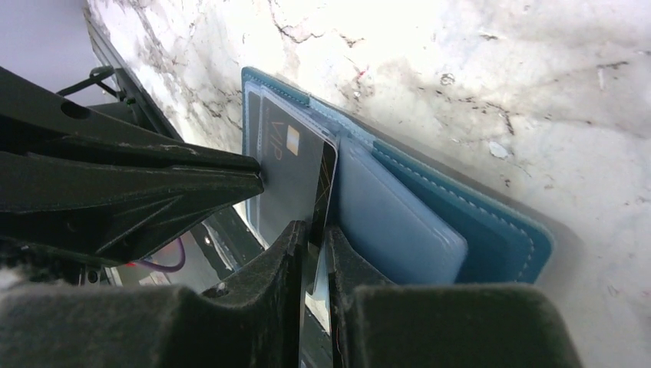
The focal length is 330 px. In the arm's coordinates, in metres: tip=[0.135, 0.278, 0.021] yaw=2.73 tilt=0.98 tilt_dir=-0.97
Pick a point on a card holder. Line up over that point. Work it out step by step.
Card holder: pixel (509, 241)
Where the gripper would land: (333, 221)
Gap right in the picture ≈ 0.078 m
Gap up in the picture ≈ 0.030 m (as if seen from straight overhead; perspective puts the point's pixel below the landing spot)
Picture right, in the arm's axes = (cos(yaw), sin(yaw)) = (cos(2.73), sin(2.73)) = (-0.916, 0.400)
Picture up, in the arm's axes = (-sin(yaw), cos(yaw)) = (-0.400, -0.916)
Move = gap right · picture right + gap up · picture up = 0.078 · (-0.916, 0.400) + 0.030 · (-0.400, -0.916) = (-0.083, 0.004) m
New position = tip + move = (0.135, 0.278) + (-0.083, 0.004) = (0.052, 0.282) m
Length of the move = √((-0.083)² + 0.004²) = 0.083 m
Already lined up (within 0.02 m)? 0.083 ≥ 0.02, so no
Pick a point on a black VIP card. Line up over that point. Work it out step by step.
Black VIP card: pixel (299, 156)
Where the gripper would land: (333, 221)
Gap right in the picture ≈ -0.009 m
Gap up in the picture ≈ 0.031 m
Picture right, in the arm's axes = (cos(yaw), sin(yaw)) = (cos(2.73), sin(2.73)) = (-0.916, 0.400)
Picture up, in the arm's axes = (-sin(yaw), cos(yaw)) = (-0.400, -0.916)
Move = gap right · picture right + gap up · picture up = -0.009 · (-0.916, 0.400) + 0.031 · (-0.400, -0.916) = (-0.004, -0.032) m
New position = tip + move = (0.135, 0.278) + (-0.004, -0.032) = (0.131, 0.246) m
Length of the move = √((-0.004)² + (-0.032)²) = 0.032 m
Already lined up (within 0.02 m)? 0.032 ≥ 0.02, so no
